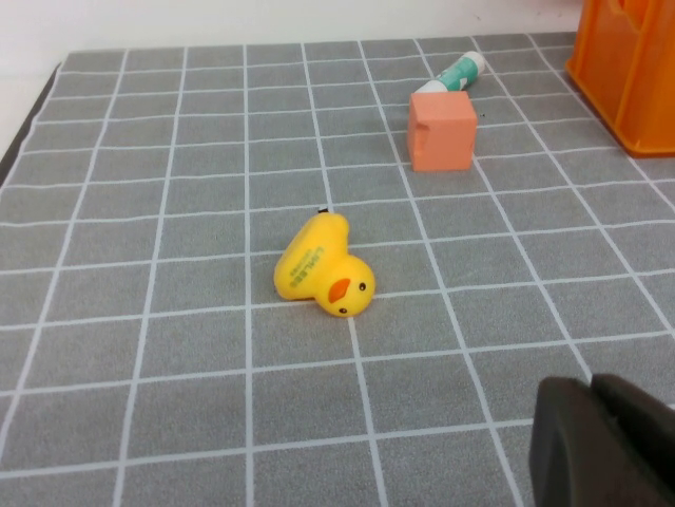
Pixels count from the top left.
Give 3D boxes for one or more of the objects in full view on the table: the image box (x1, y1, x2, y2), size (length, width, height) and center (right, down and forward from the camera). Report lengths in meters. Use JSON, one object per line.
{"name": "yellow rubber duck", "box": [274, 212, 375, 317], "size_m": [0.045, 0.034, 0.040], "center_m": [-0.004, 0.009, 0.305]}

